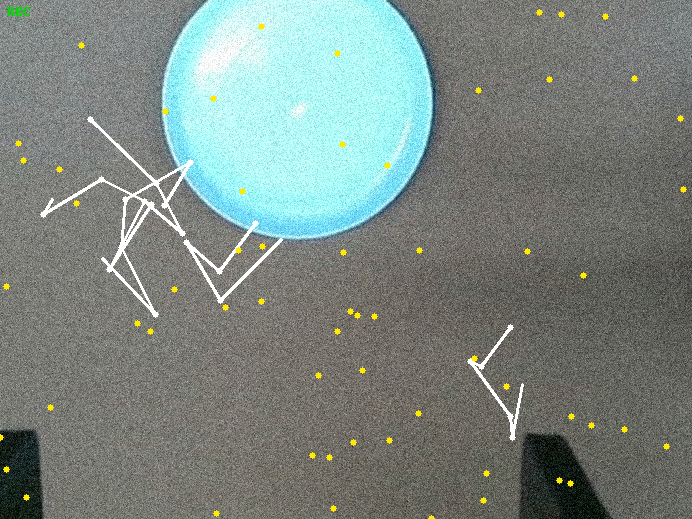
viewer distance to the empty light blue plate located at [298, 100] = 56 cm.
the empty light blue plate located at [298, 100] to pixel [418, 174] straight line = 10 cm.
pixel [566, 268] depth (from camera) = 59 cm.
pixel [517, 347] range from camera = 61 cm.
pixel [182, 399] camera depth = 61 cm.
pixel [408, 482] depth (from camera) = 63 cm.
